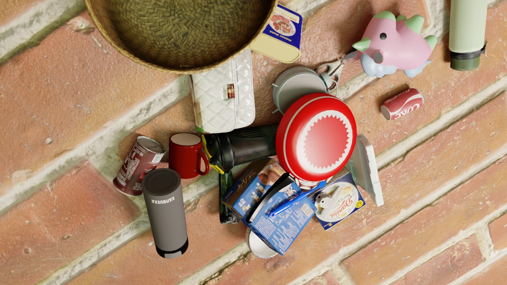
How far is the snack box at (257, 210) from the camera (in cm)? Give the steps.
Edges: (239, 179), (294, 240)
Physical size parallel to the image plane ~ 20.8 cm
Size in pixels = sqrt((294 - 239)**2 + (240 - 179)**2) = 82 px
Focal length ~ 360 px
Depth = focal length * physical size / size in pixels = 360 * 20.8 / 82 = 91.3 cm
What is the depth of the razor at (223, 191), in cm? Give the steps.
Edges: (225, 171), (232, 223)
Physical size parallel to the image plane ~ 13.4 cm
Size in pixels = sqrt((232 - 225)**2 + (223 - 171)**2) = 52 px
Depth = focal length * physical size / size in pixels = 360 * 13.4 / 52 = 92.8 cm
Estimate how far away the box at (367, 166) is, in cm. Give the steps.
Edges: (362, 134), (377, 206)
Physical size parallel to the image plane ~ 18.9 cm
Size in pixels = sqrt((377 - 362)**2 + (206 - 134)**2) = 74 px
Depth = focal length * physical size / size in pixels = 360 * 18.9 / 74 = 91.9 cm
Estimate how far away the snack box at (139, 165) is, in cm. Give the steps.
Edges: (154, 139), (123, 193)
Physical size parallel to the image plane ~ 14.0 cm
Size in pixels = sqrt((154 - 123)**2 + (193 - 139)**2) = 62 px
Depth = focal length * physical size / size in pixels = 360 * 14.0 / 62 = 81.3 cm
